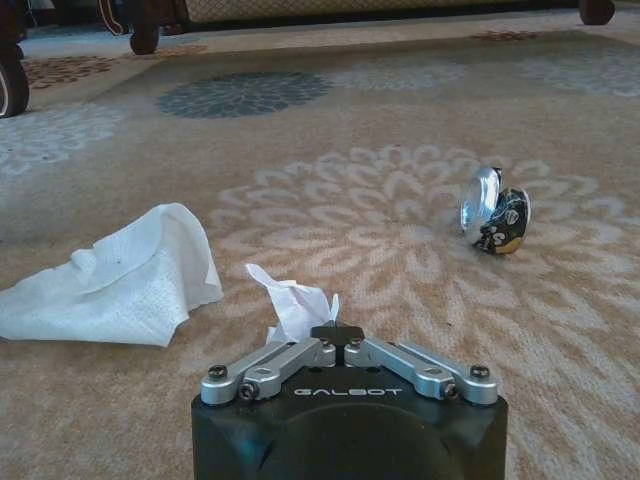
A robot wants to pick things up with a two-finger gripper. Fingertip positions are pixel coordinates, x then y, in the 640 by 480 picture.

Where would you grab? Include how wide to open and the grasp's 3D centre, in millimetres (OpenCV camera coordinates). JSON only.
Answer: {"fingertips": [[457, 189], [537, 237]], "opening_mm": 90, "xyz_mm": [149, -26, 326]}

